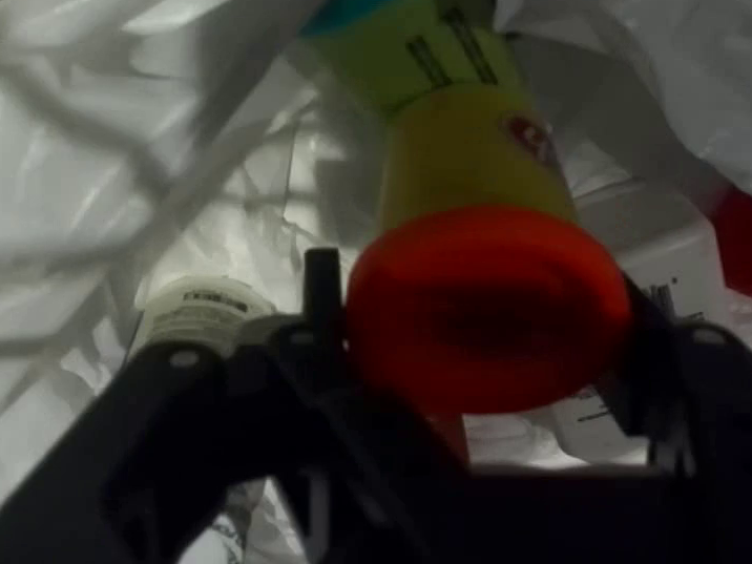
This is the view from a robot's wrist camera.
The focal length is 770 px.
Range to the red lid seen at column 487, row 303 (cm)? Don't use digits.

Thirteen centimetres.

Before the grasp: does the red lid seen at column 487, row 303 fit within a 2 centimetres grip aperture? (yes/no)

No.

